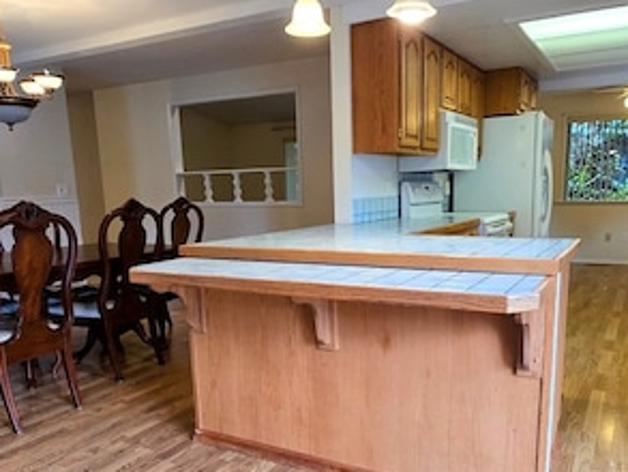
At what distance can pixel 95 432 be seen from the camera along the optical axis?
2.62 meters

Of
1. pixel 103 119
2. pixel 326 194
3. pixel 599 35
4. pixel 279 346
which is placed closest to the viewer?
pixel 279 346

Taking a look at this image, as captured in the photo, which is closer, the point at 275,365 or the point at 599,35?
the point at 275,365

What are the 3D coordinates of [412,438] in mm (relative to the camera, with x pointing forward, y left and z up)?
(1990, -377, -775)

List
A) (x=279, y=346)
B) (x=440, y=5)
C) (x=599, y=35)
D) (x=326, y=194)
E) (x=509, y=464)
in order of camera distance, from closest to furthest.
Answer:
(x=509, y=464)
(x=279, y=346)
(x=440, y=5)
(x=599, y=35)
(x=326, y=194)

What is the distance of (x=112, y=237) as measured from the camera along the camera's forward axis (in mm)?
6535

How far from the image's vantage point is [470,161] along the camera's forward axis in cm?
459

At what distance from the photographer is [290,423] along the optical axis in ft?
7.42

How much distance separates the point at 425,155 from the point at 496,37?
95cm

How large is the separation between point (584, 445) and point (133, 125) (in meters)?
5.74

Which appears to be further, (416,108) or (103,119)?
(103,119)

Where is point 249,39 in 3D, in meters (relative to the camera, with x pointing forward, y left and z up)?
(4.60, 0.50, 1.53)

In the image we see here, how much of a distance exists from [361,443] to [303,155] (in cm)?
385

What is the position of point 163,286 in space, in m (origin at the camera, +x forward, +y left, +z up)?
(2.21, 0.60, -0.22)

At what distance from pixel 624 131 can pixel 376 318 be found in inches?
256

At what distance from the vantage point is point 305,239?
2.66 meters

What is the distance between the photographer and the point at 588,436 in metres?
2.42

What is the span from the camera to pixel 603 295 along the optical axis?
5.38 m

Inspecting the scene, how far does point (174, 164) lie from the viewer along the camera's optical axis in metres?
6.31

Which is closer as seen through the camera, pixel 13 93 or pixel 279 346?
pixel 279 346

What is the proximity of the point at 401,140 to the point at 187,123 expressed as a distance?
224 inches

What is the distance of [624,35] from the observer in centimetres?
456

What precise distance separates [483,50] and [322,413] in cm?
340
